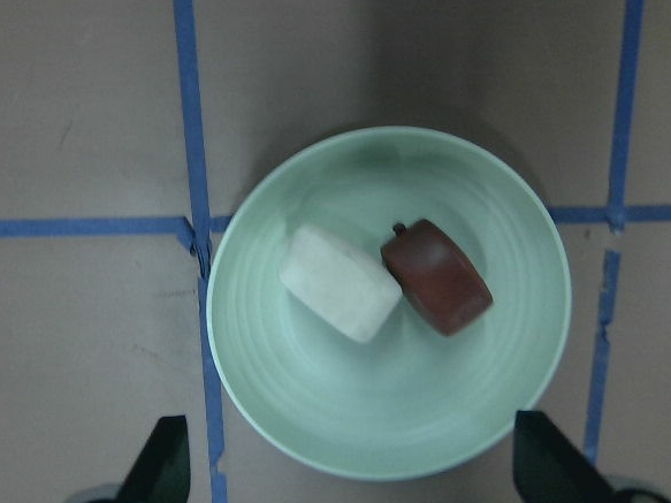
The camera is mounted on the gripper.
how far forward along the gripper's pointing direction is the plate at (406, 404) relative to the finger tips
Give it in millimeters. Approx. 160 millimetres.
Is the plate right of the gripper or left of it? Right.
